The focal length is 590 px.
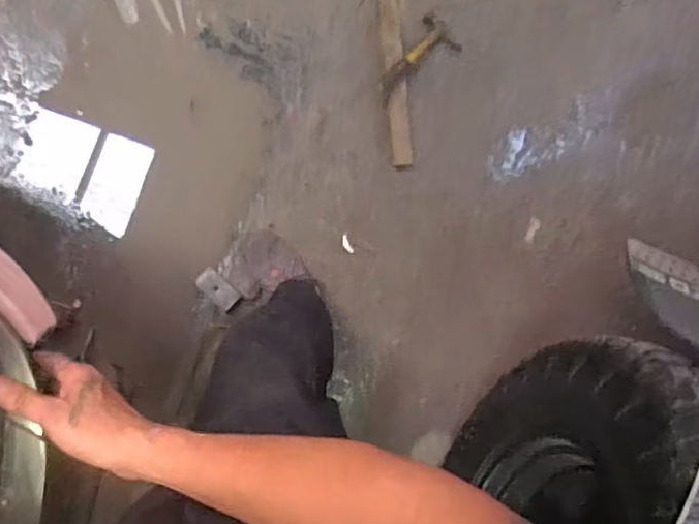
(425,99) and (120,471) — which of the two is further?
(425,99)

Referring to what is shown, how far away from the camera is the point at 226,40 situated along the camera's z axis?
124.9 cm

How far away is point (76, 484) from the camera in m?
0.606

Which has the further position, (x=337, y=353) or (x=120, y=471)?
(x=337, y=353)

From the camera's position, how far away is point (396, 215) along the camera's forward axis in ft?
4.322

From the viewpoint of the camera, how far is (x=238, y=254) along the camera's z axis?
3.978 feet

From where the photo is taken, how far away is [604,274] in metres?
1.349

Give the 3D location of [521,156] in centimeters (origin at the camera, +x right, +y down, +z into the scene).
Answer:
(36.8, -22.8, 134.1)

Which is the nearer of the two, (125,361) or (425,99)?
(125,361)

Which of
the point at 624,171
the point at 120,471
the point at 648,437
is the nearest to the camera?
the point at 120,471

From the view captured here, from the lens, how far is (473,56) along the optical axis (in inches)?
53.83

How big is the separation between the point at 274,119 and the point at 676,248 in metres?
0.910

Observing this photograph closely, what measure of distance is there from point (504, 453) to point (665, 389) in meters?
0.381

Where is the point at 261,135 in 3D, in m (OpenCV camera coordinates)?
(-0.193, -0.270, 1.257)

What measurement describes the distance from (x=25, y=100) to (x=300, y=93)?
0.573 m

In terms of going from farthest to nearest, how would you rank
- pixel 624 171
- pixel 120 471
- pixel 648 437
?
pixel 624 171
pixel 648 437
pixel 120 471

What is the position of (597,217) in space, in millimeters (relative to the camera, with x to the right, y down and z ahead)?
(546, -97, 1390)

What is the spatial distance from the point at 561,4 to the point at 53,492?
142.1 centimetres

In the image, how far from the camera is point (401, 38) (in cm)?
131.6

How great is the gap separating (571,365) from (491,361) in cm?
30.8

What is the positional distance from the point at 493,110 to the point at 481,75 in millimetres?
81

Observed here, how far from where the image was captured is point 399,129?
1.300 metres

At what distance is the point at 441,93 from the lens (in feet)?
4.444
